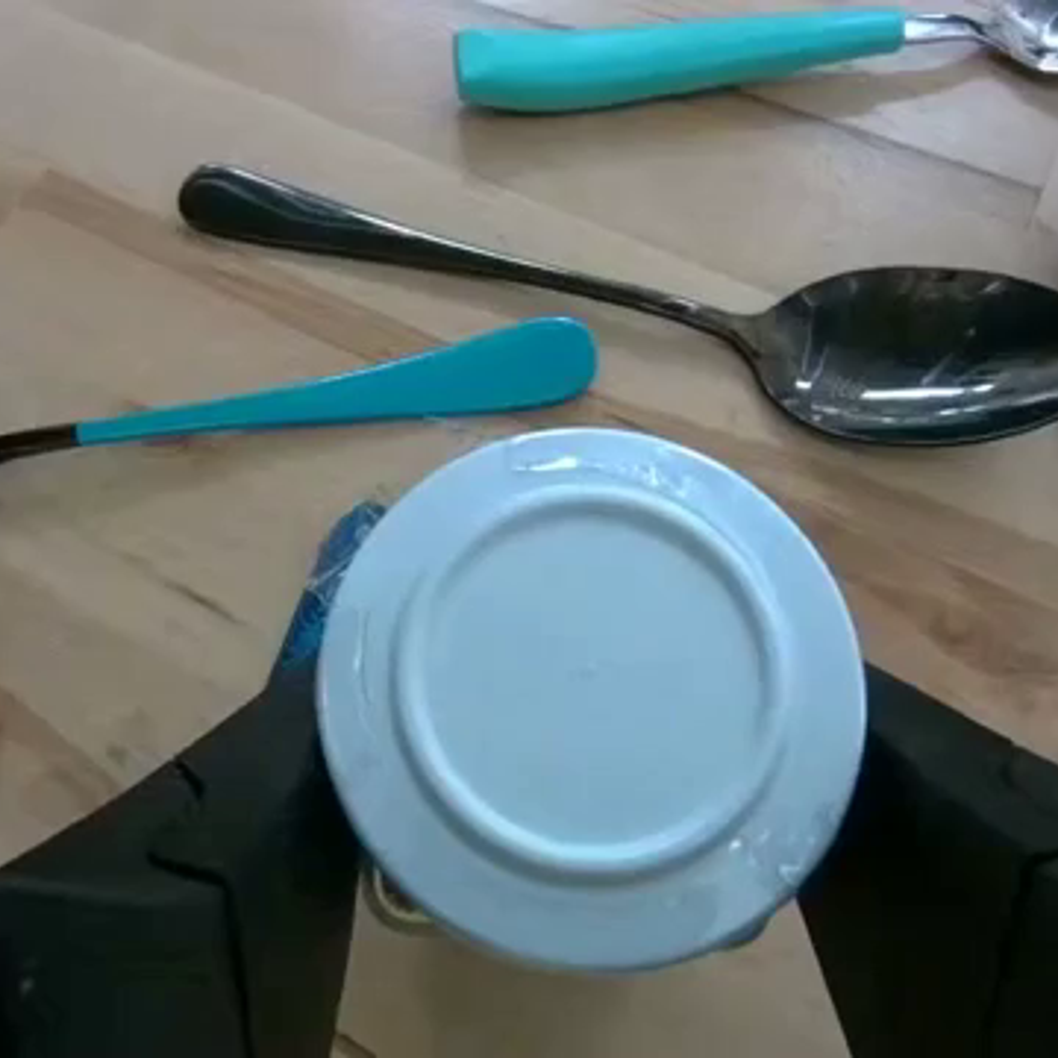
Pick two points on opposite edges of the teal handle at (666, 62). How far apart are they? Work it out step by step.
Actual span ≈ 10.8 cm
Opposite edges: (456, 74), (896, 49)
Span in pixels = √((896 − 456)² + (74 − 49)²) = 441 px
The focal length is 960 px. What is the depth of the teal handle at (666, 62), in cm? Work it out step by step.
Depth = focal length × actual span / span in pixels = 960 × 10.8 / 441 = 23.5 cm
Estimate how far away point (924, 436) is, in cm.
18.6
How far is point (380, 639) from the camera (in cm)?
8.0
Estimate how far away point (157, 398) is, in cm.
21.1
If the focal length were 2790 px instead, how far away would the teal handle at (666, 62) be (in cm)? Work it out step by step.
Depth = focal length × actual span / span in pixels = 2790 × 10.8 / 441 = 68.3 cm
